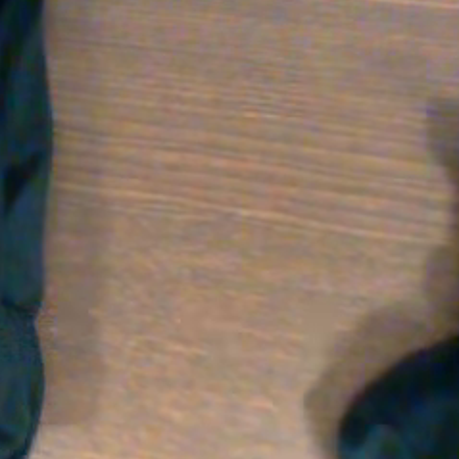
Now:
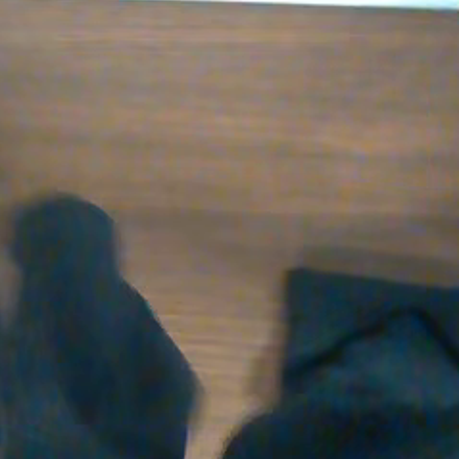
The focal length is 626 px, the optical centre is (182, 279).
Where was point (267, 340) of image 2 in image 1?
[446, 198]
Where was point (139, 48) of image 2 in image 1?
out of view
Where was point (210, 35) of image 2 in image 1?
out of view
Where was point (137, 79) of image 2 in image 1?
out of view
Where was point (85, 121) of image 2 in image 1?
out of view
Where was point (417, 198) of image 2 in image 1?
out of view
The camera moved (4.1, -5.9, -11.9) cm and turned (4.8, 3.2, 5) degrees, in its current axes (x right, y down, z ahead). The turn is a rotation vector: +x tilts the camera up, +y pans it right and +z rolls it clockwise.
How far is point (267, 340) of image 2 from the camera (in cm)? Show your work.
Match in image 1: (446, 198)
Lens distortion: small
Corrected for the turn = (446, 198) rotated by (-4.8, -3.2, -5) degrees = (398, 231)
Disparity in x = 398 − 267 = 131 px
Pixels from centre = 398 − 182 = 216 px
Depth = (focal length × move right − pixels from centre × move ahead) / disparity = (626 × 4.1 − 216 × (-11.9)) / 131 = (2566.6 − (-2570.4)) / 131 = 5137 / 131 = 39.2 cm
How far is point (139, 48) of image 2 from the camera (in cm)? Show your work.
Match in image 1: out of view, so can't triangulate
Depth by eye ≈ 42.0 cm
